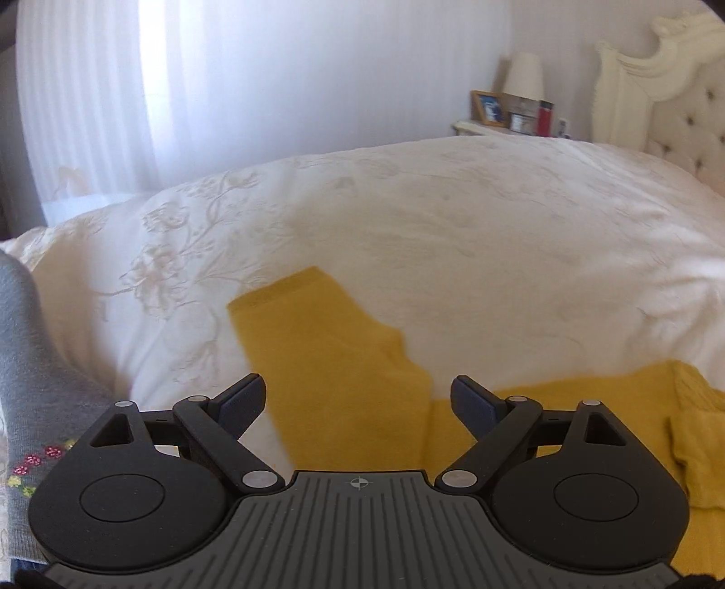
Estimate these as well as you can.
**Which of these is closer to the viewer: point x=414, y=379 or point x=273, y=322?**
Point x=414, y=379.

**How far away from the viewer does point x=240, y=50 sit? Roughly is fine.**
Roughly 774 millimeters from the viewpoint.

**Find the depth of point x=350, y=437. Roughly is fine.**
That's 170 millimeters.

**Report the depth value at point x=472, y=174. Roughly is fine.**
440 millimeters, roughly.

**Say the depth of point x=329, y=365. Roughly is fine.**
About 206 millimeters.

